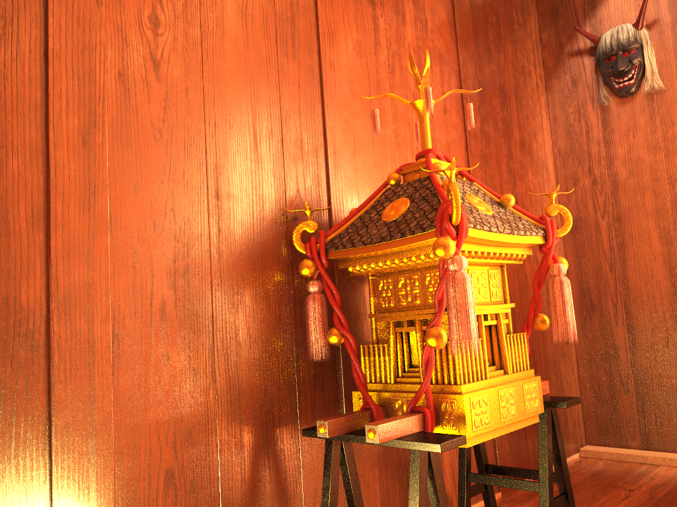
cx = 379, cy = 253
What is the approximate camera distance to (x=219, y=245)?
5.03 ft

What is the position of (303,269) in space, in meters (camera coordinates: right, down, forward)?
(-0.21, 0.04, 1.64)

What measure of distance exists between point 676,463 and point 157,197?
2.36 metres

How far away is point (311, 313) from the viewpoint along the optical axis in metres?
1.64

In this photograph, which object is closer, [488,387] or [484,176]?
[488,387]

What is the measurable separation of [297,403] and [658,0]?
2.49 meters

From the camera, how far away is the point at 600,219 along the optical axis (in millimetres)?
2895

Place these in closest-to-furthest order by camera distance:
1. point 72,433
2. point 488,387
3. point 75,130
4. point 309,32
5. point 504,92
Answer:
point 72,433 → point 75,130 → point 488,387 → point 309,32 → point 504,92

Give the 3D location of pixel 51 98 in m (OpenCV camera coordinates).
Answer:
(-0.71, -0.34, 1.26)

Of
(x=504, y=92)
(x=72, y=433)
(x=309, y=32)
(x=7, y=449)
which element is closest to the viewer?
(x=7, y=449)

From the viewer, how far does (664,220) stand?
2.69 meters

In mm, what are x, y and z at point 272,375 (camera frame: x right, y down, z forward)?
(-293, 333, 1595)

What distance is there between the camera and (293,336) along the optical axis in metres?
1.67

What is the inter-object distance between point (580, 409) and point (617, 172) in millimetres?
1184

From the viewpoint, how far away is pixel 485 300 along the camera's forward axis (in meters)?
1.61

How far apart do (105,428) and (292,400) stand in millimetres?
515

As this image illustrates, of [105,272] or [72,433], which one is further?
[105,272]

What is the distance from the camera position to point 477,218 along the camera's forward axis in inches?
58.3

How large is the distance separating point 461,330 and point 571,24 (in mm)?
2358

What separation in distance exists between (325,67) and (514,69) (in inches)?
52.6

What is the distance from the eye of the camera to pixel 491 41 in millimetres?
2753

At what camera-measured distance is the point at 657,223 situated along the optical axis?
271 centimetres
